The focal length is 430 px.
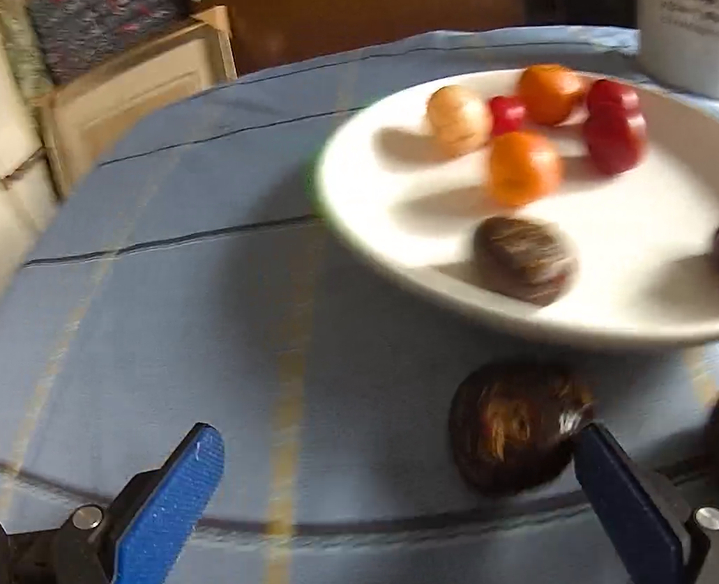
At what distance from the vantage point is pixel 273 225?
9.61 inches

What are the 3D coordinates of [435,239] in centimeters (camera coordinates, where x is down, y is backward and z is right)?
(-2.4, -19.2, 3.4)

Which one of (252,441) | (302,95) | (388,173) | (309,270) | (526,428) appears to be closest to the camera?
(526,428)

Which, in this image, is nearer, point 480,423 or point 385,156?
point 480,423

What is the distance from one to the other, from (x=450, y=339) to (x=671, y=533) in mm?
114

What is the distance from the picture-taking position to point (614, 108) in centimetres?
18.6

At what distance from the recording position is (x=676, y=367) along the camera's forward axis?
12.8 centimetres

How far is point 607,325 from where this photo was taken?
10.4 centimetres

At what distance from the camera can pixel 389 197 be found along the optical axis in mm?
217

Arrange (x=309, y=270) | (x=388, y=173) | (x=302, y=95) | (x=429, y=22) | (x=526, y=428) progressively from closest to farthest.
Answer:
(x=526, y=428), (x=309, y=270), (x=388, y=173), (x=302, y=95), (x=429, y=22)

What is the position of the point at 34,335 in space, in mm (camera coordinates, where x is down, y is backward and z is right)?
(26, -225, -218)

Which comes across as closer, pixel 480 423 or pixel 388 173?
pixel 480 423

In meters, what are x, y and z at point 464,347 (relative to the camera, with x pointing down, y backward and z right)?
(0.021, -0.158, 0.040)

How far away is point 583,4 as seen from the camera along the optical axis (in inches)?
31.75

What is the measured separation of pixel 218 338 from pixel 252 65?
1.057 m

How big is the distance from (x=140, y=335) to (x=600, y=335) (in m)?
0.207

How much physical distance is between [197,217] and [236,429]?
0.168 m

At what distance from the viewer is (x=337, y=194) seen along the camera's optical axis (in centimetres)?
18.4

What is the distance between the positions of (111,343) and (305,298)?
4.45 inches

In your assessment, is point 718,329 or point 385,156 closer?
point 718,329

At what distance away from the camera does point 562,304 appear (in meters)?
0.144

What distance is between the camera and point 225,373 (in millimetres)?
174

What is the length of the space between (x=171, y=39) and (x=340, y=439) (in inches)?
45.68
